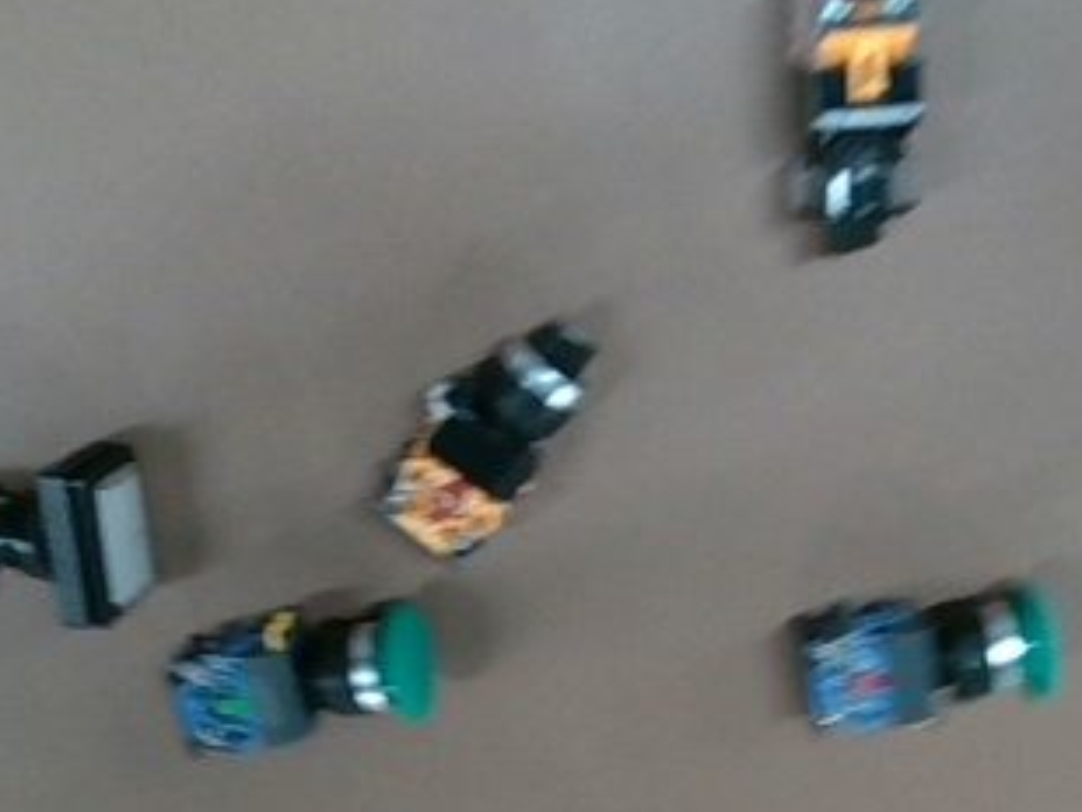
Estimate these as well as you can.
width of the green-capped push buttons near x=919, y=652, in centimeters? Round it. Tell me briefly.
4 centimeters

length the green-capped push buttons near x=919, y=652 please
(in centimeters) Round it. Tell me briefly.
8 centimeters.

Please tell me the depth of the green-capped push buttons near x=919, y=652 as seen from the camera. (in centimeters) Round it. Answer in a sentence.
I'd estimate 42 centimeters.

